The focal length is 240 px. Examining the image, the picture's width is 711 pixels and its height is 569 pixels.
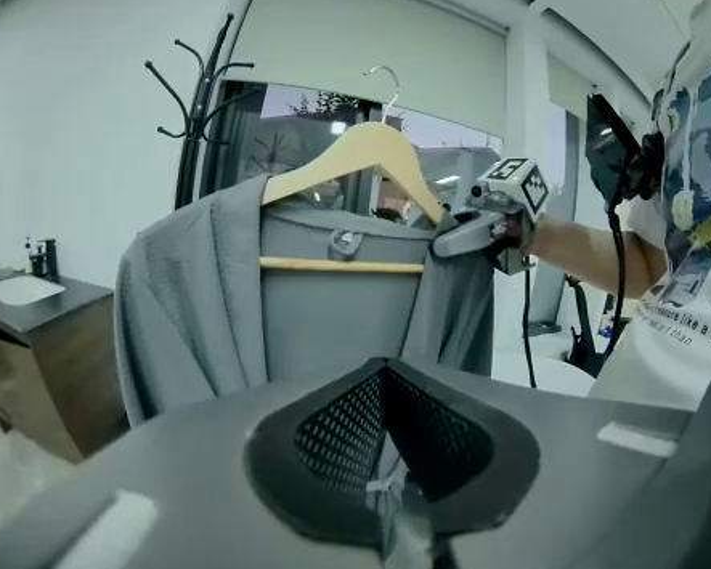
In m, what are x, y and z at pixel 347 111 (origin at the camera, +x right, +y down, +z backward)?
(-0.061, -0.873, -1.040)

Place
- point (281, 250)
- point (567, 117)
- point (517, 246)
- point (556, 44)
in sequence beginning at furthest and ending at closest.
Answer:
1. point (567, 117)
2. point (556, 44)
3. point (517, 246)
4. point (281, 250)

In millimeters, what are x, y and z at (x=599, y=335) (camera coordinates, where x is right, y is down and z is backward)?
(2009, 527, -1466)

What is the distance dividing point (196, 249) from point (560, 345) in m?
2.053

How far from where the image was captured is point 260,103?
0.998 meters

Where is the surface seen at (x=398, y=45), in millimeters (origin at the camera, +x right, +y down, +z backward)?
(185, -1187, -845)

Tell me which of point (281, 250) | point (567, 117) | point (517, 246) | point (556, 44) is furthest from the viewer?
point (567, 117)

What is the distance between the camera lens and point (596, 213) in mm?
1301

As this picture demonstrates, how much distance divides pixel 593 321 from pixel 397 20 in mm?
2436

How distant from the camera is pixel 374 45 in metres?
0.835

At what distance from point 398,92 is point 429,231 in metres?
1.053

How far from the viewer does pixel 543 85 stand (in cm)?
85.9

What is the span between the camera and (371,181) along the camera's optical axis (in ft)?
3.557

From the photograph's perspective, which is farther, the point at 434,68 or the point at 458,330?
the point at 434,68

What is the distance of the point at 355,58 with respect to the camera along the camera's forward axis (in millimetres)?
851

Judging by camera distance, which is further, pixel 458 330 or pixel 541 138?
pixel 541 138

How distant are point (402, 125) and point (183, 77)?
1.060 meters

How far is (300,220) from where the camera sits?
0.232 meters

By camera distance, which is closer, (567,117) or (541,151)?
(541,151)

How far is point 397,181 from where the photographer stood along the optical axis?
238mm

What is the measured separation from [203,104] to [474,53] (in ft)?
4.640

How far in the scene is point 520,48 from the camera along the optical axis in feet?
2.617

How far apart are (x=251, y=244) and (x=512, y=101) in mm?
1576
